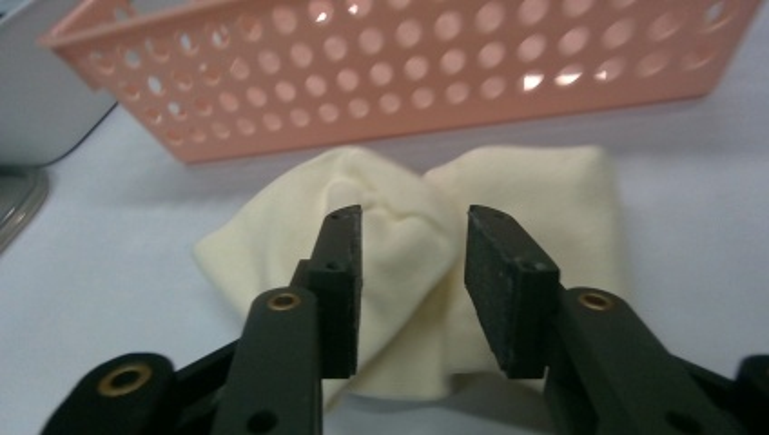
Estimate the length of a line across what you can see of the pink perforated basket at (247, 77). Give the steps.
True span: about 27.2 cm
Opposite edges: (86, 80), (717, 80)
Apparent span = 717 - 86 = 631 px
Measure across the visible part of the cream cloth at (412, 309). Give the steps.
True span: about 7.1 cm
Opposite edges: (405, 169), (417, 397)
Apparent span = sqrt((417 - 405)^2 + (397 - 169)^2) = 228 px
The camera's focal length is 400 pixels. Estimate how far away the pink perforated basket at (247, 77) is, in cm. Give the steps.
Distance from the camera = focal length * true span / apparent span = 400 * 27.2 / 631 = 17.2 cm
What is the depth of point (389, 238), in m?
0.109
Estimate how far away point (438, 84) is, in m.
0.166
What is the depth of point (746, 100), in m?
0.156
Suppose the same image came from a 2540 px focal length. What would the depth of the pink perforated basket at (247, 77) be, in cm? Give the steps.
Distance from the camera = focal length * true span / apparent span = 2540 * 27.2 / 631 = 109.5 cm
